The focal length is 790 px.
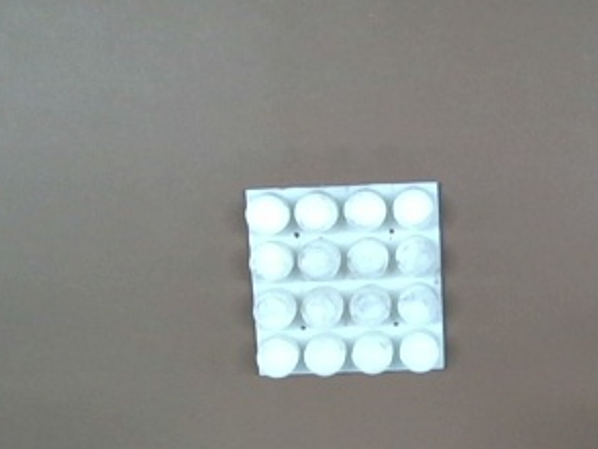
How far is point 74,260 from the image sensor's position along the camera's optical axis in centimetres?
57.1

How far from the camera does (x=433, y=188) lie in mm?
522

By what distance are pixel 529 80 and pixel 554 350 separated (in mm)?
183

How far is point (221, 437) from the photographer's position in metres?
0.57

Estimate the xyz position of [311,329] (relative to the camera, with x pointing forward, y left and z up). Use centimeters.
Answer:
(53.9, -0.9, -7.2)

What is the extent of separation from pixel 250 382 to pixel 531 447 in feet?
0.67

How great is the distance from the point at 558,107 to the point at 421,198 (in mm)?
109

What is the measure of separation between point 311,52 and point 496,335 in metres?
0.23

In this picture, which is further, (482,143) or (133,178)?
(133,178)

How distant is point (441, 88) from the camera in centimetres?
51.9

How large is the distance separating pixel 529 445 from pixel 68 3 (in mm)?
429

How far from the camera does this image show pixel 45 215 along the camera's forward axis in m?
0.57

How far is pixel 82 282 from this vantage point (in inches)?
22.49

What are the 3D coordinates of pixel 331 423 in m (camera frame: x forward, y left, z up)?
(0.552, -0.023, -0.140)

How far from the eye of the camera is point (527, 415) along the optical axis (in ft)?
1.73

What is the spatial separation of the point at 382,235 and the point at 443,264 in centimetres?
4.7

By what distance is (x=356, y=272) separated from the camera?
530 mm

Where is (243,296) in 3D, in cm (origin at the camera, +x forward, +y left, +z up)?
(55.4, 3.6, -5.0)

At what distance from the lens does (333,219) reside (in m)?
0.52

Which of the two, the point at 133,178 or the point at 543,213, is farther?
the point at 133,178

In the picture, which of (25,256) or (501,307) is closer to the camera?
(501,307)
